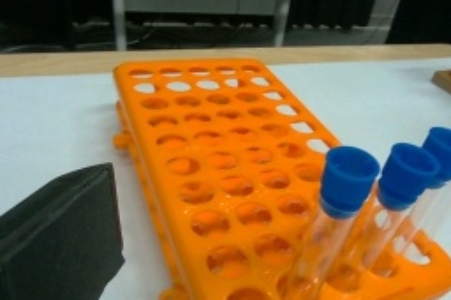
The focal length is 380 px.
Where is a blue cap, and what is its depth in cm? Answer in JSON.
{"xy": [353, 168], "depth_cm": 11.7}
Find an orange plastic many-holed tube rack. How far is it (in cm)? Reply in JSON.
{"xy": [226, 142], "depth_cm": 23.3}
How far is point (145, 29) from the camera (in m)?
2.008
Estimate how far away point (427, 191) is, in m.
0.147
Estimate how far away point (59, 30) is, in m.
1.486
